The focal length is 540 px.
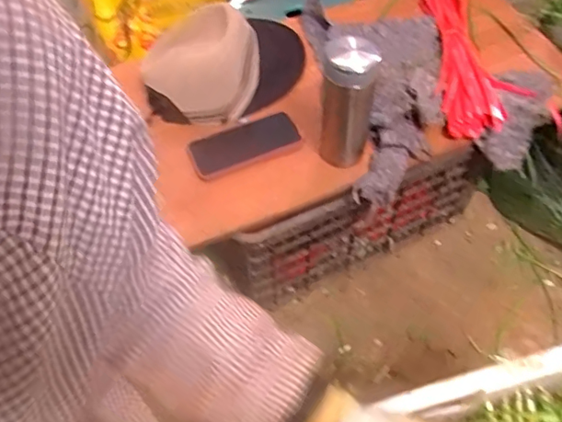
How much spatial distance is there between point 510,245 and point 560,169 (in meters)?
0.18

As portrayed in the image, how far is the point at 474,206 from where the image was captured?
1.09 metres

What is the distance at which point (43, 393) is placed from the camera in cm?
25.7

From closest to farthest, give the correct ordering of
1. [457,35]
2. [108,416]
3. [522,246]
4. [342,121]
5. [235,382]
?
[235,382] < [108,416] < [342,121] < [457,35] < [522,246]

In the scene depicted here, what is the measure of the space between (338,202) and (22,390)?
0.57 meters

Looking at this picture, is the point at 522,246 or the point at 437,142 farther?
the point at 522,246

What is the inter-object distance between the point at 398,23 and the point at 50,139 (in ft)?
2.79

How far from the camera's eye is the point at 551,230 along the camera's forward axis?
1.01 meters

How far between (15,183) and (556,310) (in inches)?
39.23

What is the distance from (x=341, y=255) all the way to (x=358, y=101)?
353 millimetres

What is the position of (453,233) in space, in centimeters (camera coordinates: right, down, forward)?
(34.6, 4.4, 105.5)

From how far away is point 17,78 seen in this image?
0.20 meters

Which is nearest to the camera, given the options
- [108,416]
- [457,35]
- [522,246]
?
[108,416]

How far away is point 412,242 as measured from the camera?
1.04 meters

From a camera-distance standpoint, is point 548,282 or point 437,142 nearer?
point 437,142

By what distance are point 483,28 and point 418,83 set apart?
0.28 m

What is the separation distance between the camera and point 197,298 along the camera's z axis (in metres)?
0.44

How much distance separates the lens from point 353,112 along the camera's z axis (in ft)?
2.30

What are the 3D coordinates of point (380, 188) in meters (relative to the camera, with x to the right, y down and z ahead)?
(0.144, -0.033, 0.763)

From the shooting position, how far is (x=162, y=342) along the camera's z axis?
427 millimetres

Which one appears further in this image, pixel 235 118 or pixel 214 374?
pixel 235 118

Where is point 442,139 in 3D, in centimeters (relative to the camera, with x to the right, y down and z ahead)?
(25.1, -11.1, 81.2)

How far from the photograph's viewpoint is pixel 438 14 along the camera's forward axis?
94.7cm
